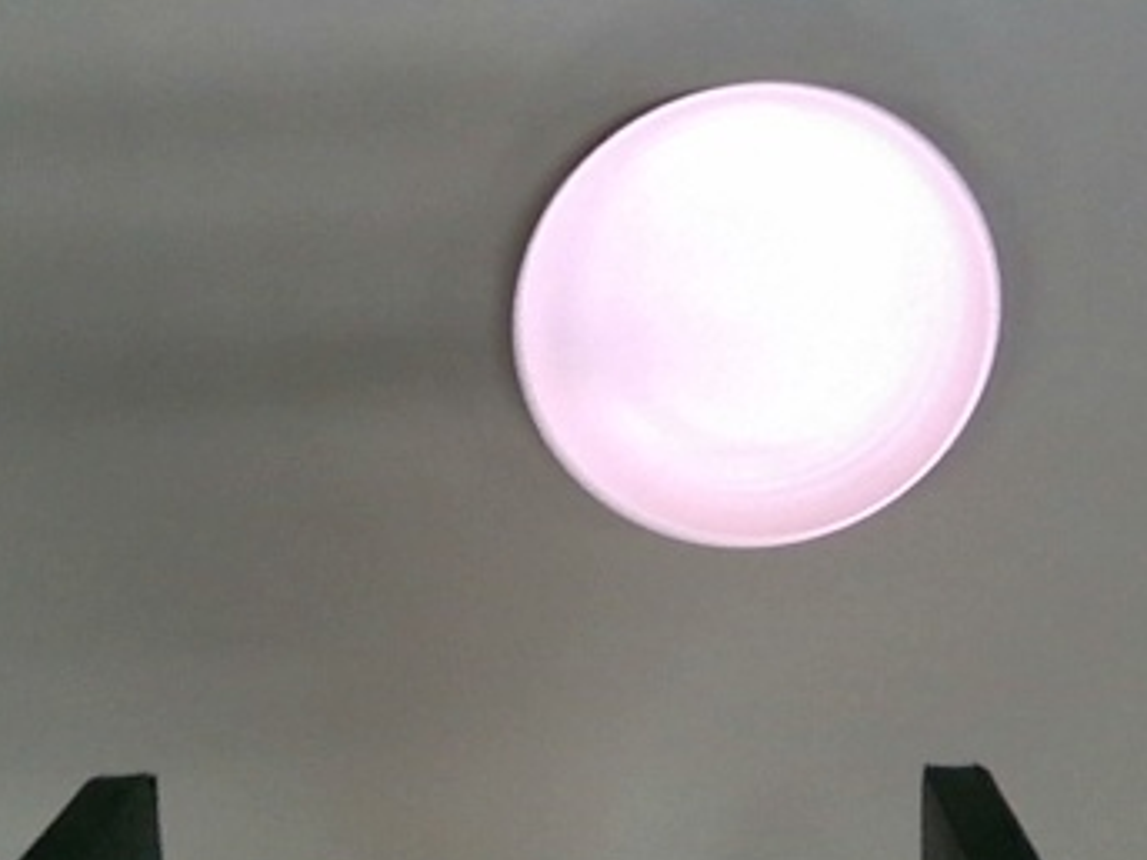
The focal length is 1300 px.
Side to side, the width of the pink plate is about 19.9 centimetres.
